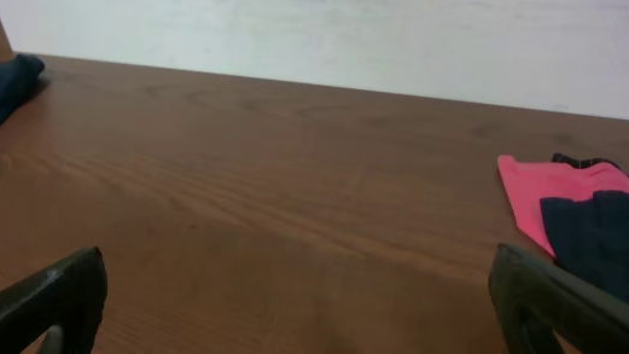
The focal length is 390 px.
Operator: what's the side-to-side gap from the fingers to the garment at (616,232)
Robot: 26.2 cm right.
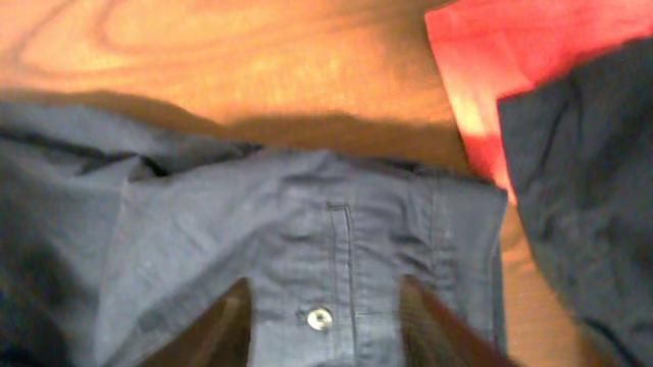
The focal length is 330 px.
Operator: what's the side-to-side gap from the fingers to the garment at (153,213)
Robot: 13.9 cm left.
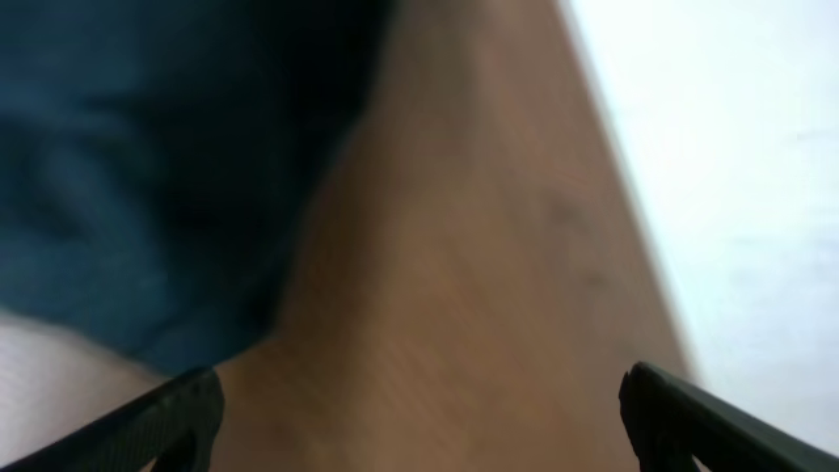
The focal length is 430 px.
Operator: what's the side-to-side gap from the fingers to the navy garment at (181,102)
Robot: 8.4 cm left.
